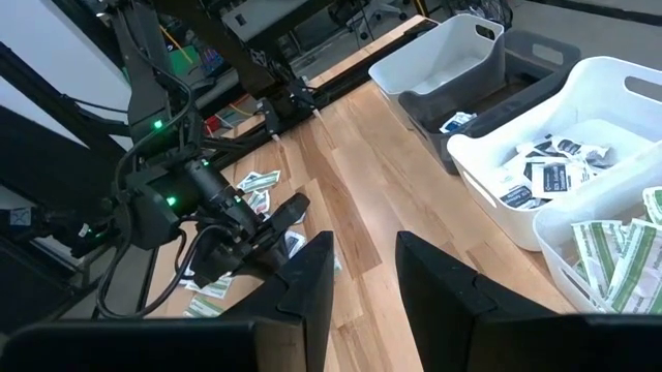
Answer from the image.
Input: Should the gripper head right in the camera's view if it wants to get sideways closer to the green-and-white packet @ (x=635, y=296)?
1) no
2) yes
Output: 2)
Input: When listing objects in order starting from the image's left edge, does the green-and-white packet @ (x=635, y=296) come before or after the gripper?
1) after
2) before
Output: 1)
